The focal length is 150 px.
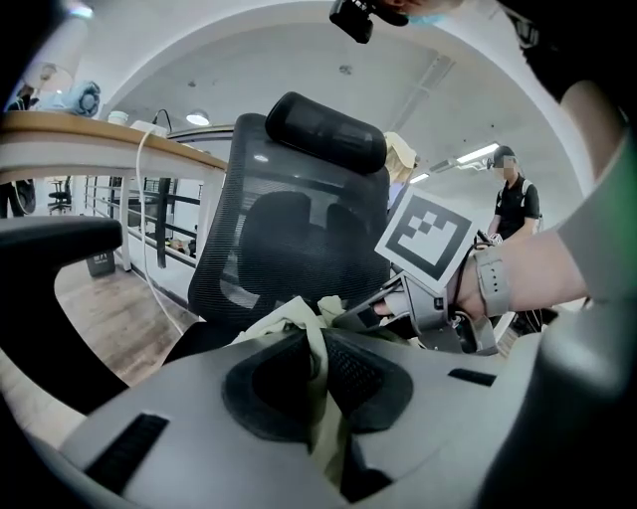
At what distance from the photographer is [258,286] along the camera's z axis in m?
0.280

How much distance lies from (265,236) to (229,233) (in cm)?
7.0

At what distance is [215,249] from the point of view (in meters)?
0.245

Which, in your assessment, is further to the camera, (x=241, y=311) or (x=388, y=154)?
(x=388, y=154)

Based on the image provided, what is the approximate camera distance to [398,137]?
0.443 meters

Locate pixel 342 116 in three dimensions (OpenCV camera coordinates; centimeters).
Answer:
(8.2, -41.6, 35.4)

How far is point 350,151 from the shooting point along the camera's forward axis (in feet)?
1.240

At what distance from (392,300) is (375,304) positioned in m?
0.018

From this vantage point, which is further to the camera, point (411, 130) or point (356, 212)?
point (411, 130)

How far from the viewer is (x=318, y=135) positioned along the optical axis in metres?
0.344

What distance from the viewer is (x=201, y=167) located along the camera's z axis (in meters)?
0.345

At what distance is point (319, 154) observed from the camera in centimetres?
37.6

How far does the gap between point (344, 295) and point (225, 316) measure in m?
0.264

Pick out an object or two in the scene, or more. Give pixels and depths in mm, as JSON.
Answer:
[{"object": "bag", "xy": [317, 348], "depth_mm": 101}]

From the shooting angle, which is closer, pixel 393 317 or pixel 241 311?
pixel 393 317

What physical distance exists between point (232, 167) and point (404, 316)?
1.314 feet

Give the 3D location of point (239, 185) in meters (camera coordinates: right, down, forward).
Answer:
(-0.161, -0.148, 0.283)

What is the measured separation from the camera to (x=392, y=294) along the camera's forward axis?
13.1 cm
